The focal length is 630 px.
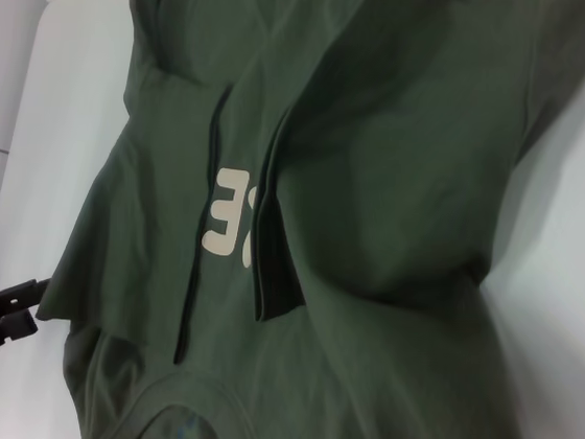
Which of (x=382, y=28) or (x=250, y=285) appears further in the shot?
(x=250, y=285)

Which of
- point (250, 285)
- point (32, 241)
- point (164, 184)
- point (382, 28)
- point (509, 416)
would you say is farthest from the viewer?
point (32, 241)

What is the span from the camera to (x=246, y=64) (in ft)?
1.327

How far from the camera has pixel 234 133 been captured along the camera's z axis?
1.290 feet

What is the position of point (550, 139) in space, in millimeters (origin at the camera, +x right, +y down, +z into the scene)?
(93, -29, 232)

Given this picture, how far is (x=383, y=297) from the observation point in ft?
0.826

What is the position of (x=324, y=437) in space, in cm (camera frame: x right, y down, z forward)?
(1.4, 9.5, 27.7)

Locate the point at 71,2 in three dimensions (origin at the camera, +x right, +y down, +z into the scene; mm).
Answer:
(-259, -254, 749)

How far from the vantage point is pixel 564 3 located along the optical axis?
0.771ft

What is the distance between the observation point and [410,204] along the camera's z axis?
25.0 cm

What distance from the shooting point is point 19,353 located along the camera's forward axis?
63.2cm

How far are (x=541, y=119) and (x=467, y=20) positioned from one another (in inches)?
2.35

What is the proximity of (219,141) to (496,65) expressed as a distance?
0.656 feet

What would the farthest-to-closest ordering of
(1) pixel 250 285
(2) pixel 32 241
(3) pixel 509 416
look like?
(2) pixel 32 241, (1) pixel 250 285, (3) pixel 509 416

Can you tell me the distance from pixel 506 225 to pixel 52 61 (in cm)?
66.7

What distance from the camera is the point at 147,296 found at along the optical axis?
1.394 ft

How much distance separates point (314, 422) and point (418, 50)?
17.2 cm

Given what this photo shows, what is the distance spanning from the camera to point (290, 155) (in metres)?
0.282

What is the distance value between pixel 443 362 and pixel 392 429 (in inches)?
1.22

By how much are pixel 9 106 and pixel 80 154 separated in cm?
30.6

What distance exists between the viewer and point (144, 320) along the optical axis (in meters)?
0.422

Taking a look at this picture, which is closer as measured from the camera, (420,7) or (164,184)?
(420,7)

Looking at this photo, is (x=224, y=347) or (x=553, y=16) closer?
(x=553, y=16)
